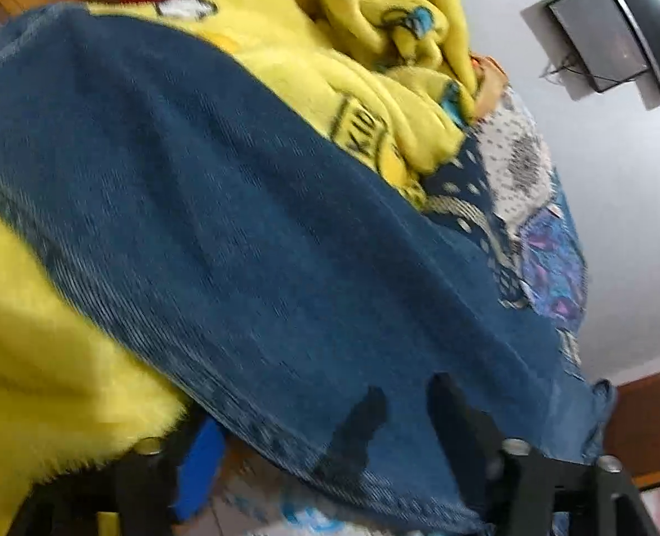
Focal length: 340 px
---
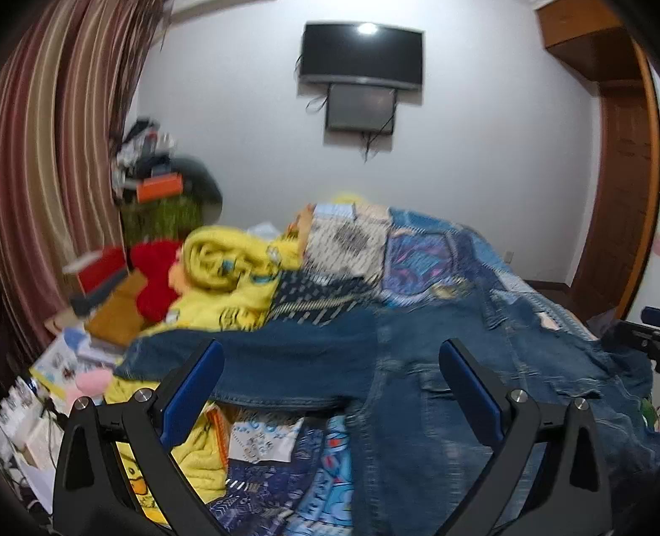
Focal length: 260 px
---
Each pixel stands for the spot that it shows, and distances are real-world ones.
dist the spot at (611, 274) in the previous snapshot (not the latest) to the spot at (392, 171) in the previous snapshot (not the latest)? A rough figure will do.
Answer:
I'd say 188 centimetres.
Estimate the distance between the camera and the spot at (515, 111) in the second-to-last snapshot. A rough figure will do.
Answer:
It's about 42 centimetres away.
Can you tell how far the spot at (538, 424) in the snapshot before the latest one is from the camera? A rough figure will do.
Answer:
It's about 20 centimetres away.
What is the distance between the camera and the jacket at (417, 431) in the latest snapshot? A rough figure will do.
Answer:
About 23 centimetres from the camera.
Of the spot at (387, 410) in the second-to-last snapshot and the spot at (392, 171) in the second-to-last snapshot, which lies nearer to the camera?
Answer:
The spot at (387, 410) in the second-to-last snapshot, it seems.
